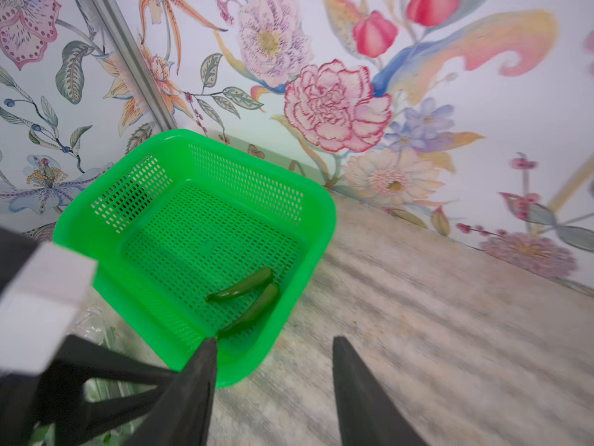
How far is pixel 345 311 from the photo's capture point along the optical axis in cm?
36.5

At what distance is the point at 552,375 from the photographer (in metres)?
0.323

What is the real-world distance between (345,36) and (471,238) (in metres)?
0.315

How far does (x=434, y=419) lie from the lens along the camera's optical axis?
301 millimetres

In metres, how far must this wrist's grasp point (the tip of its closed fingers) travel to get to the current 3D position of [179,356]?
0.200

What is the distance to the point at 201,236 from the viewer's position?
433 mm

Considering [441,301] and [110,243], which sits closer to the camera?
[441,301]

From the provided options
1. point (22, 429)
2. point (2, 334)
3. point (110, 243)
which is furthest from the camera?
point (110, 243)

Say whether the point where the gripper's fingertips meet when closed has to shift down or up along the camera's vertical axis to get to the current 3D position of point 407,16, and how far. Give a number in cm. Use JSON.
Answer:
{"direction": "up", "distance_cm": 23.3}

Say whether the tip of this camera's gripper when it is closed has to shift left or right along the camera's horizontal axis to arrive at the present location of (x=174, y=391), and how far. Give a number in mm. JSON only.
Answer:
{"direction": "left", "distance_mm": 25}

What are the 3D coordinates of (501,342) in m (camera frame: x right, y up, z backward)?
(0.251, -0.137, -0.341)

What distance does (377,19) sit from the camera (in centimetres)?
25.8

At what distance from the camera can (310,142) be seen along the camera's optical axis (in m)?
0.418

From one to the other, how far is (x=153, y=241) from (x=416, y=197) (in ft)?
1.463

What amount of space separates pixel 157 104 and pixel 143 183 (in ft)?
0.716

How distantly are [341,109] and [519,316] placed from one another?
0.344 meters

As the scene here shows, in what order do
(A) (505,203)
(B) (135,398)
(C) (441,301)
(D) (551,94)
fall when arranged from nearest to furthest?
(B) (135,398) → (D) (551,94) → (A) (505,203) → (C) (441,301)

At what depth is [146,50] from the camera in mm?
465

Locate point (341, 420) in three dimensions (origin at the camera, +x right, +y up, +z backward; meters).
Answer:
(0.015, -0.062, -0.089)

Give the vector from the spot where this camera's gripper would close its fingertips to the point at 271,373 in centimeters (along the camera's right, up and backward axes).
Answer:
(-2.5, -13.2, -22.8)

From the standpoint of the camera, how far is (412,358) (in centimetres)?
33.3

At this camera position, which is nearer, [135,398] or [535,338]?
[135,398]

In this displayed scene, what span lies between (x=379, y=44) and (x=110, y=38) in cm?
49.9

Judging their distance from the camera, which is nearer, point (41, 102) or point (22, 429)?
point (22, 429)

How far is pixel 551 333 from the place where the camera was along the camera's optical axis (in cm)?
34.6

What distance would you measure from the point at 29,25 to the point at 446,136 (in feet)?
2.040

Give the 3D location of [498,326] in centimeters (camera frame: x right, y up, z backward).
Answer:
(25.6, -12.3, -35.2)
